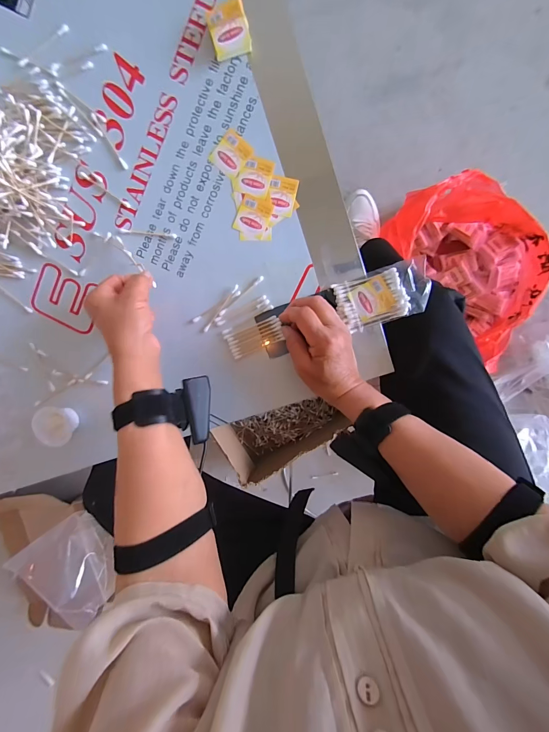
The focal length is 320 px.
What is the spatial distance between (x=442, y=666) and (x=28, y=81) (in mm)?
673

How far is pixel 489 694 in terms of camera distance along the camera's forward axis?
0.158 meters

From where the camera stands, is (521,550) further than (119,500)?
No

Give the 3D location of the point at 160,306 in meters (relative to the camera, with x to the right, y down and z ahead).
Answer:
(-0.147, -0.077, 0.412)

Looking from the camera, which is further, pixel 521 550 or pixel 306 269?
pixel 306 269

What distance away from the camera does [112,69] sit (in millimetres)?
378

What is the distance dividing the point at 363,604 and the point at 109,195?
49.5cm

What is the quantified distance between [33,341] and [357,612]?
482 mm

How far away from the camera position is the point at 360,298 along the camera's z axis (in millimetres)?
386

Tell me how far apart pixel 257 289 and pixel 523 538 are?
340 mm

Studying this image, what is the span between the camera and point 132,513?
0.901ft

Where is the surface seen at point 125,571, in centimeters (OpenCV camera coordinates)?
(-12.4, 17.2, 26.8)

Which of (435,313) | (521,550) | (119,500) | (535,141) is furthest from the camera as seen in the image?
(535,141)

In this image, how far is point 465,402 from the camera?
35.9 cm

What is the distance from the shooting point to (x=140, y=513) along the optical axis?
27.4 centimetres

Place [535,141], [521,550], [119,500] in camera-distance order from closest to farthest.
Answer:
[521,550]
[119,500]
[535,141]

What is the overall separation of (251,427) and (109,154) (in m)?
0.648

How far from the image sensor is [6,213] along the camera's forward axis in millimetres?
388

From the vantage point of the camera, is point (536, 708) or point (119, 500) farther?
point (119, 500)

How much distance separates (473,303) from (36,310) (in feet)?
2.835

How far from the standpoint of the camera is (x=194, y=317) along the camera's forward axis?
416mm

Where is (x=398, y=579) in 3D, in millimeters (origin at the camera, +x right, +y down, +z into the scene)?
(90, 154, 235)

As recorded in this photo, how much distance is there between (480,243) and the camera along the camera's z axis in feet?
2.451
